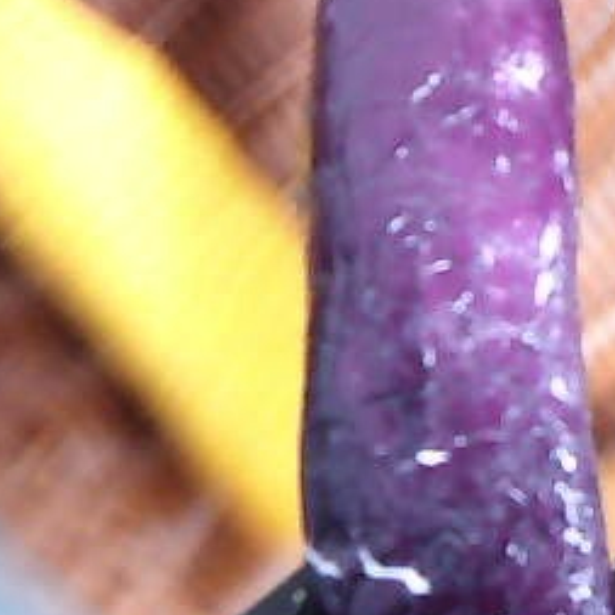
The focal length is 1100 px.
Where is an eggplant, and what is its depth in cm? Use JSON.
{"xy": [453, 399], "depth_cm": 10.2}
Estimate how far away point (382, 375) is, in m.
0.103
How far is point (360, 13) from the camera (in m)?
0.115
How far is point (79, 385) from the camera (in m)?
0.254
